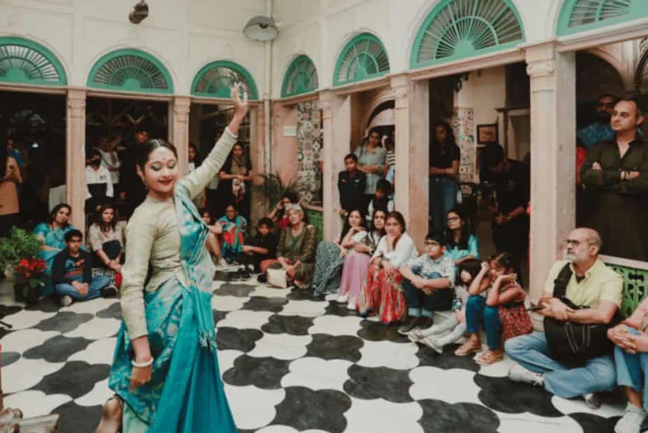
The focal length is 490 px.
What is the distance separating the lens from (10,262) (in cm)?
557

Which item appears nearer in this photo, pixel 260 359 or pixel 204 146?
pixel 260 359

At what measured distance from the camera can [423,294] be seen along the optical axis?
4.69 metres

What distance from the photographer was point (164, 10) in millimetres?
7566

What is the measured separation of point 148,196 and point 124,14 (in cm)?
637

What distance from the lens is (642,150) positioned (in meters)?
3.61

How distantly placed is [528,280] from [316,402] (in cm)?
338

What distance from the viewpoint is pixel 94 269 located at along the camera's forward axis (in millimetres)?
6411

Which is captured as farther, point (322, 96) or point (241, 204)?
point (241, 204)

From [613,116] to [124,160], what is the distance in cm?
790

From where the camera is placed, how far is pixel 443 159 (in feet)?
19.1

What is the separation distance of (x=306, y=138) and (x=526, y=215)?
161 inches

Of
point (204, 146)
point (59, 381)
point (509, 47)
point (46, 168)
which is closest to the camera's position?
point (59, 381)

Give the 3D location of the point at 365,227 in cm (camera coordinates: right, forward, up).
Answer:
(53, 624, -14)

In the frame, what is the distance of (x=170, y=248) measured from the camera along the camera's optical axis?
6.49 ft

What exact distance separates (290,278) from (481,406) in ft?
11.8

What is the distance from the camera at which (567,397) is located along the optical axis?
3.26m

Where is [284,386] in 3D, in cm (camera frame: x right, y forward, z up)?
(-28, 350, -121)

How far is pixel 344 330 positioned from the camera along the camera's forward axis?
4718mm

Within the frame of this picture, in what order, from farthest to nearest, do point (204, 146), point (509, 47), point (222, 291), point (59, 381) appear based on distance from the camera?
point (204, 146) > point (222, 291) > point (509, 47) > point (59, 381)

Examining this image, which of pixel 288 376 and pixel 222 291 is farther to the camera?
pixel 222 291

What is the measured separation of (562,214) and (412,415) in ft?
7.27

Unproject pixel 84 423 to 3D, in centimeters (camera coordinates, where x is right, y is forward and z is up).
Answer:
(-145, 302, -126)
